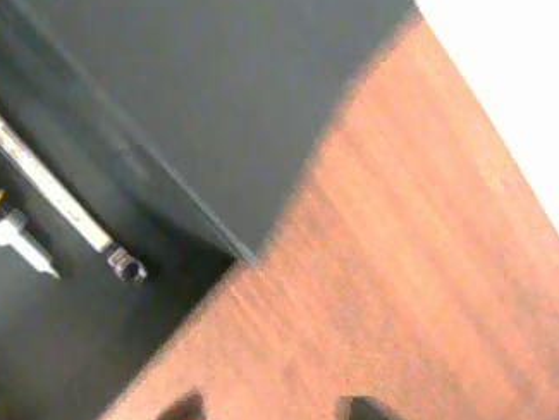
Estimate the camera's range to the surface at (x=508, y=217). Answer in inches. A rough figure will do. 19in.
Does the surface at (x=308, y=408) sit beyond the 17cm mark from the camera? Yes.
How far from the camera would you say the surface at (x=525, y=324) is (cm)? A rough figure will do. 48cm.
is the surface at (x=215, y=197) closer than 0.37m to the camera Yes.
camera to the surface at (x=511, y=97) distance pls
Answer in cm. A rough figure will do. 44cm.
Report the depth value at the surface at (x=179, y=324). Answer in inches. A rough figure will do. 10in.
